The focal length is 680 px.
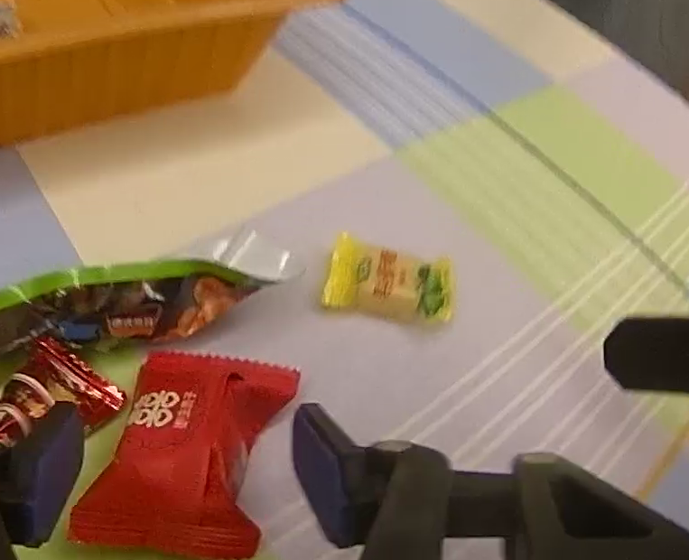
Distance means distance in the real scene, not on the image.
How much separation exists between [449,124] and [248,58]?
104 mm

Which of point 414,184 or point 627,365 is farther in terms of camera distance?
point 414,184

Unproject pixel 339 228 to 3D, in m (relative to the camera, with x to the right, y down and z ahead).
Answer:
(-0.002, -0.020, 0.261)

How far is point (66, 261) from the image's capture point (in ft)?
0.723

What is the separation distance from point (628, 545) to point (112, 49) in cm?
23.0

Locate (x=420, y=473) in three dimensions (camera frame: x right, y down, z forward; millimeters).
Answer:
(12, 28, 96)

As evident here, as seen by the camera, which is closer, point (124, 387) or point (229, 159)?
point (124, 387)

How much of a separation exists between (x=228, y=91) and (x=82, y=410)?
176 mm

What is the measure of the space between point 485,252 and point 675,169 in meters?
0.166

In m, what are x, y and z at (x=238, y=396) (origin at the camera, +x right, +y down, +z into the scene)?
(-0.028, 0.032, 0.179)

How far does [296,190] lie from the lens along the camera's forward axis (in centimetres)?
26.9

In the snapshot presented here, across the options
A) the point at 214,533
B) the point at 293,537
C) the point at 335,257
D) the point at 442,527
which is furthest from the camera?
the point at 335,257

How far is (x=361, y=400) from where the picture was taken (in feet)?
0.699

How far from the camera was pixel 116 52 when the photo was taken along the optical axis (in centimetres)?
23.4

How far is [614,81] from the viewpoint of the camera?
404 millimetres

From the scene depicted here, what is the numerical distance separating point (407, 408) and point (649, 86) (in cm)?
32.2

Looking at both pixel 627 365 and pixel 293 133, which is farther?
pixel 293 133

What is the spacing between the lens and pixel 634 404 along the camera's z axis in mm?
237

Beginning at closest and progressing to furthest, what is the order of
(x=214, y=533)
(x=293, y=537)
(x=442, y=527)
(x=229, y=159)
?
(x=442, y=527)
(x=214, y=533)
(x=293, y=537)
(x=229, y=159)

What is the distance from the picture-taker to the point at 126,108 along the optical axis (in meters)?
0.272

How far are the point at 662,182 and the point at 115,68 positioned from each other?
11.16 inches

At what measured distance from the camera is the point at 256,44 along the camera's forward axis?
27.9 centimetres

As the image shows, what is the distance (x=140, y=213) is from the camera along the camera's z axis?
243 millimetres
